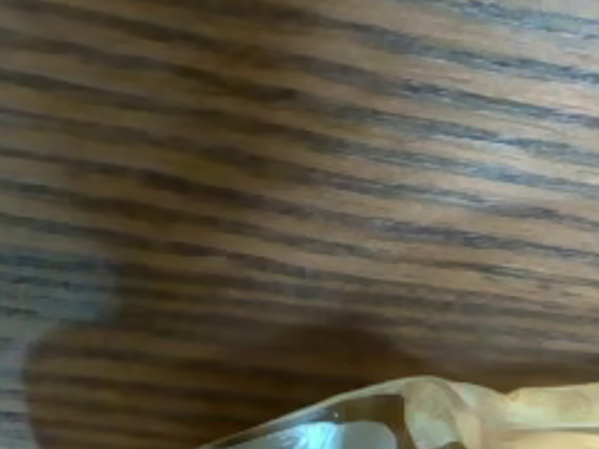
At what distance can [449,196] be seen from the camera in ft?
0.28

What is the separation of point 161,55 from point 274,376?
40 mm

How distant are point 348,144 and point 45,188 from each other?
33mm

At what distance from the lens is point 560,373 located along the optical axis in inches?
3.78

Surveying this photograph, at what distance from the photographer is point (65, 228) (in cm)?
8.8

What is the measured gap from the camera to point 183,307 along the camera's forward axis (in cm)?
9.2

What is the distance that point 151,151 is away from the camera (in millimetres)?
84

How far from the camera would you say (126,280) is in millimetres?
90

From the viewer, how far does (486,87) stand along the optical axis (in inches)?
3.20

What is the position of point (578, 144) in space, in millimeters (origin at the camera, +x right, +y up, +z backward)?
(29, 8, -84)

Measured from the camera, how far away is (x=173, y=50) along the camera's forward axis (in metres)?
0.08

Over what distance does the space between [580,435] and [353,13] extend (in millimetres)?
57

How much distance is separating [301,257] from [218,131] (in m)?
0.02

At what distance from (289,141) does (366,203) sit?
0.035 ft

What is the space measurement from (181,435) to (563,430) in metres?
0.05

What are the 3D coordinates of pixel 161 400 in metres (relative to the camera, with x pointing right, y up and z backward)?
(-0.017, -0.021, -0.097)

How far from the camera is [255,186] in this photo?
86mm

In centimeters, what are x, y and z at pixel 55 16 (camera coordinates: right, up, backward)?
(-2.4, 2.0, -7.8)
